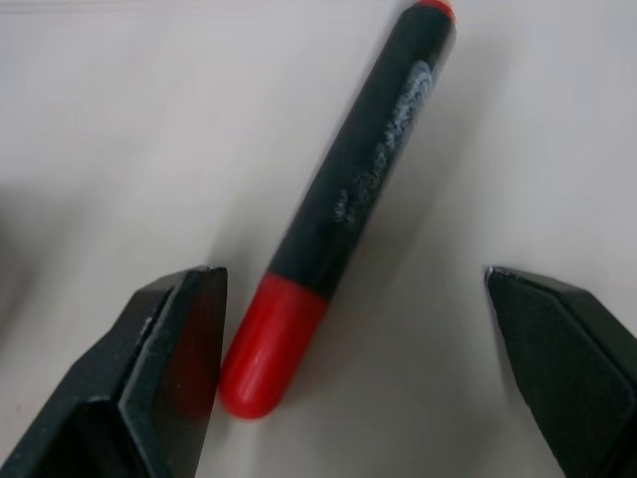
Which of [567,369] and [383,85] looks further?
[383,85]

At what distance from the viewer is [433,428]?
8.9 cm

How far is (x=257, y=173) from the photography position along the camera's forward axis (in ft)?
0.385

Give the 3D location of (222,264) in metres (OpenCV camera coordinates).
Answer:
(-0.025, 0.007, 0.108)

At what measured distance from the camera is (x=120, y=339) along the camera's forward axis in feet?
0.203

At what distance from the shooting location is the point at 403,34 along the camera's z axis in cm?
10.0

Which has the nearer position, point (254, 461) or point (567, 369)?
point (567, 369)

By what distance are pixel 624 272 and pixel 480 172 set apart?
0.044m

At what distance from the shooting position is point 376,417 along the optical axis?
0.299ft

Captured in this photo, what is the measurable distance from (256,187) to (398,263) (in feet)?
0.152

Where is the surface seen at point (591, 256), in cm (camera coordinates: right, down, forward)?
(7.2, 0.5, 10.0)

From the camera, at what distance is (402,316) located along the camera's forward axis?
0.099 metres

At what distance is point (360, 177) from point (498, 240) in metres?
0.042

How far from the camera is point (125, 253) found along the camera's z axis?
11.3 centimetres

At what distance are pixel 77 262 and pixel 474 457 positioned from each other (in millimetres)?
116

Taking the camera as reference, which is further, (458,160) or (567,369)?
(458,160)

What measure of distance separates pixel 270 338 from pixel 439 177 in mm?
64

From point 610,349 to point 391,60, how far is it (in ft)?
0.256

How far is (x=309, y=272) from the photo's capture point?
0.293 ft

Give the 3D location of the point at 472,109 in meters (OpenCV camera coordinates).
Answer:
(0.047, -0.039, 0.116)

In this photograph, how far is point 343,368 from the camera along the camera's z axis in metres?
0.096
